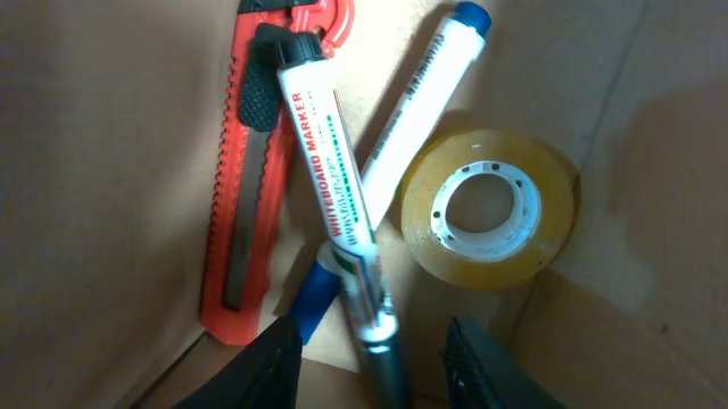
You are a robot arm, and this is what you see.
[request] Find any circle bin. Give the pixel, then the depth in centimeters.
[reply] No circle bin in this image
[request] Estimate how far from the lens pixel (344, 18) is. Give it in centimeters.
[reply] 11.8
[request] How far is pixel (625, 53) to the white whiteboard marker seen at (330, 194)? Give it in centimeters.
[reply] 10.6
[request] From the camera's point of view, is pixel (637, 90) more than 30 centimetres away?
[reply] No
